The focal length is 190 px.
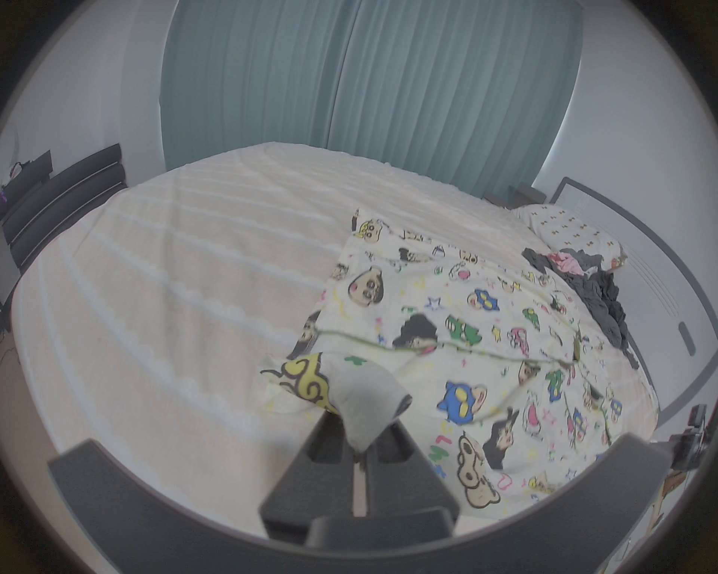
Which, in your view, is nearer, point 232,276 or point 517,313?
point 232,276

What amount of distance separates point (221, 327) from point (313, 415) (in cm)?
11.4

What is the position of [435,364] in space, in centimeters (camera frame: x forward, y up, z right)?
(16.0, -7.0, 6.9)

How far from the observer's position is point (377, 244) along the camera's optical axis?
29.8 centimetres

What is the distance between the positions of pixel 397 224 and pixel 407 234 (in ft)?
0.178

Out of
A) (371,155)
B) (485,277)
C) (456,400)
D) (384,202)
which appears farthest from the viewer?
(371,155)

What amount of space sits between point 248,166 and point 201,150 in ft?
4.684

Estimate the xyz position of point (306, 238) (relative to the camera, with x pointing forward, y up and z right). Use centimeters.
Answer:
(28.3, 7.3, -7.8)

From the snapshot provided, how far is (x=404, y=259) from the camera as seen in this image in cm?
28.4

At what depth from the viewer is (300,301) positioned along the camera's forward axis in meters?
0.200

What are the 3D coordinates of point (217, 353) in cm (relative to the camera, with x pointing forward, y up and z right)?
(13.7, -5.6, -11.8)

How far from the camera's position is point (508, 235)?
58.9 centimetres

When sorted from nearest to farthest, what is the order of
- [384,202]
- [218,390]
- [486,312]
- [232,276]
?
1. [218,390]
2. [232,276]
3. [486,312]
4. [384,202]

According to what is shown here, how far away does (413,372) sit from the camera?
0.498 feet

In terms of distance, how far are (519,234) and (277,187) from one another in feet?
3.049

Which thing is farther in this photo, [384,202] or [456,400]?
[384,202]

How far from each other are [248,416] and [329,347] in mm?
83

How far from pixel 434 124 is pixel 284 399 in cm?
160.9

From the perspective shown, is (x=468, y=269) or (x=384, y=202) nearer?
(x=468, y=269)

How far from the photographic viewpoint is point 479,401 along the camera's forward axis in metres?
0.147

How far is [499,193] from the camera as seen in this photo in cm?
133.9

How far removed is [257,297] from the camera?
190mm

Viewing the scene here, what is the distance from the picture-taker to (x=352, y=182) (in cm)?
54.9
